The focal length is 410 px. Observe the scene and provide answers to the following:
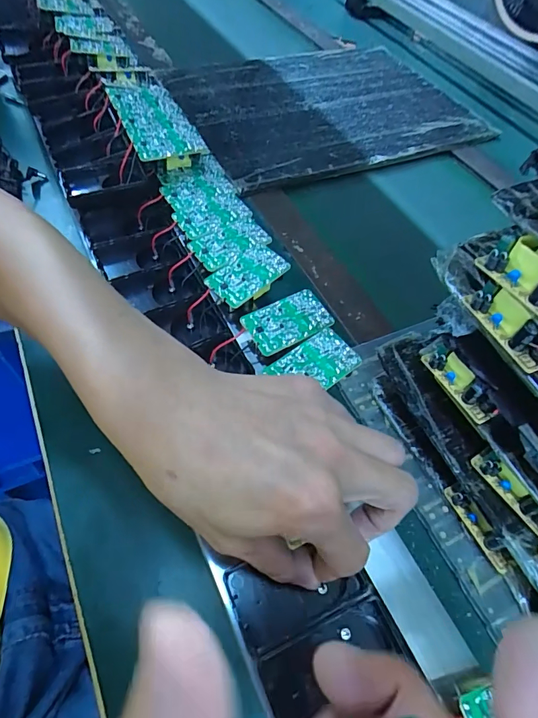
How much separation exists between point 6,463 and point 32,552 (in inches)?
11.18

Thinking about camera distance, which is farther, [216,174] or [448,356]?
[216,174]

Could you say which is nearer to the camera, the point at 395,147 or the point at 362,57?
the point at 395,147

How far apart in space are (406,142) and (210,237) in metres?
0.445

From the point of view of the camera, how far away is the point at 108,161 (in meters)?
0.373

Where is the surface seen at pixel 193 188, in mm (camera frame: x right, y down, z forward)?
(-69, -158, 375)

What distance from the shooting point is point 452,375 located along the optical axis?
29.8 cm

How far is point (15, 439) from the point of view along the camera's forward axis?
1.933 feet

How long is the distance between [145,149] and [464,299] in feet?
0.984

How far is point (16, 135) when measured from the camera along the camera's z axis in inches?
23.82

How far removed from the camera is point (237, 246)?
13.33 inches

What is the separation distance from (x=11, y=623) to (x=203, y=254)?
33.8 cm

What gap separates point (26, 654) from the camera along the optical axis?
0.327 metres

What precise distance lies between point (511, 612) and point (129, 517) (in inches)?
10.92

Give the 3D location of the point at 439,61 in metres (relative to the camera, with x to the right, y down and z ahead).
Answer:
(0.347, -0.604, 0.824)

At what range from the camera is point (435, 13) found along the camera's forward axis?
85.3 cm

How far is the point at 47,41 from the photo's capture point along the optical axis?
0.499 m

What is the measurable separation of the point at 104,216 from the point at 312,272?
0.715 ft

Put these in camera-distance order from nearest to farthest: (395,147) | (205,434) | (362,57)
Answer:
(205,434) < (395,147) < (362,57)

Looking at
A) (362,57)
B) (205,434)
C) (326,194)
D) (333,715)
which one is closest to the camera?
(333,715)

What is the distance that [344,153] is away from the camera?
0.579 m

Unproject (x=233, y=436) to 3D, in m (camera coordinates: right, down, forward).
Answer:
(-0.015, 0.033, 0.175)

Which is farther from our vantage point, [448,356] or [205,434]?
[448,356]
